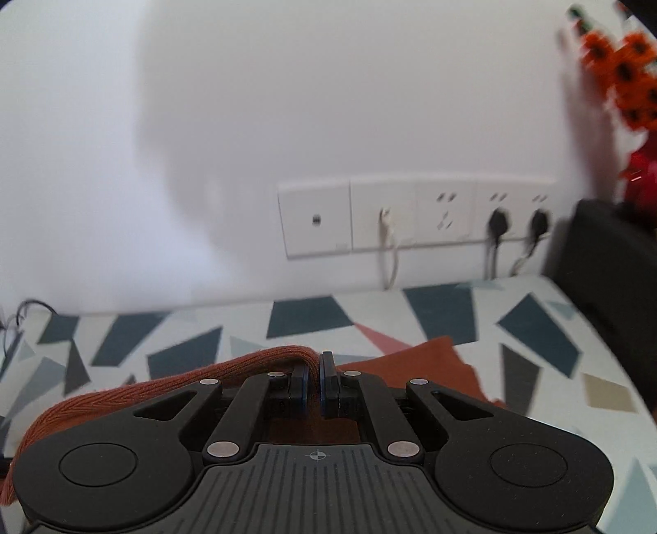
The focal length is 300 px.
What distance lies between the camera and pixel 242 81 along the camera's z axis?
11.18 inches

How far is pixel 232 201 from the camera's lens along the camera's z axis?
1.183 ft

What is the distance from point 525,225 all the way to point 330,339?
33.7cm

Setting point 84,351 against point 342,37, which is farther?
point 84,351

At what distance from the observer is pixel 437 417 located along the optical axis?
6.6 cm

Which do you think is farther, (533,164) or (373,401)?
(533,164)

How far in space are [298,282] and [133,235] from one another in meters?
0.248

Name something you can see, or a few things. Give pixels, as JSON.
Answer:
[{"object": "white cable", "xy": [396, 262]}, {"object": "cloth", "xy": [185, 382]}]

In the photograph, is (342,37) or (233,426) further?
(342,37)

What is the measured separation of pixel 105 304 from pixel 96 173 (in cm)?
22.3

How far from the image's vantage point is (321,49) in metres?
0.267

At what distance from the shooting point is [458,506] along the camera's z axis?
3.7cm

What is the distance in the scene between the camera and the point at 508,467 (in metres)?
0.044

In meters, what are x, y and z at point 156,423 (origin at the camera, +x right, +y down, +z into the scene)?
(-0.038, 0.033, 0.061)

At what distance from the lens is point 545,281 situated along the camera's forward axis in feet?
1.282

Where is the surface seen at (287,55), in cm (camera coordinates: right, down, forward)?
(-2.9, -25.4, 27.0)

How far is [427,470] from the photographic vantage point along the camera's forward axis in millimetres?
51

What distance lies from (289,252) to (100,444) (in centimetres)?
35.8
